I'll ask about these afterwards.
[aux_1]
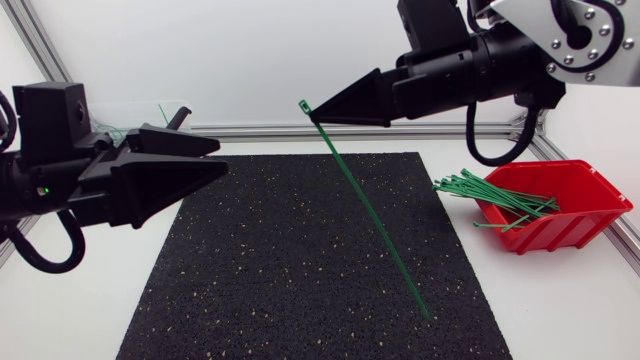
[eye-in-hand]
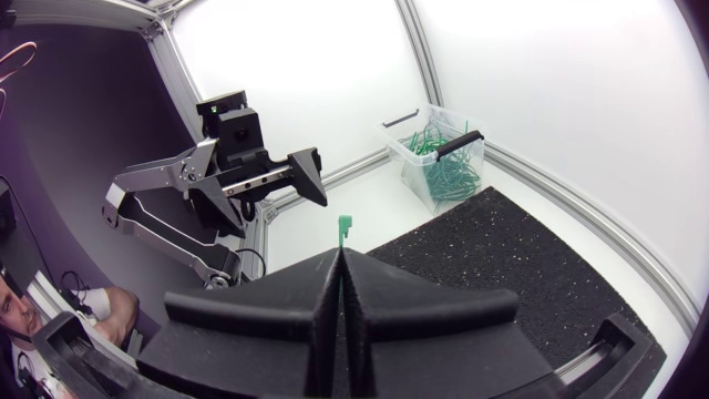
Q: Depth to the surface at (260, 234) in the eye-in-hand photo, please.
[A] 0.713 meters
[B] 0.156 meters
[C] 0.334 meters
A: [A]
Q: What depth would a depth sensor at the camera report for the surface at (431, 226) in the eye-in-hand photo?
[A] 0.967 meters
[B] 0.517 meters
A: [B]
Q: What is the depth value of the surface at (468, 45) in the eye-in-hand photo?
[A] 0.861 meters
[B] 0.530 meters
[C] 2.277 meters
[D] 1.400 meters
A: [B]
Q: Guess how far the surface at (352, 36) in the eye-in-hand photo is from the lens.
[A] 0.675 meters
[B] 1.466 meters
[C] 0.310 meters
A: [A]
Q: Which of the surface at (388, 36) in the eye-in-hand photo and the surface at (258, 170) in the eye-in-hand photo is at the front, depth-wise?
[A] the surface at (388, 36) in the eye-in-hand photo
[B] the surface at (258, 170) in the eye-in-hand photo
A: [B]
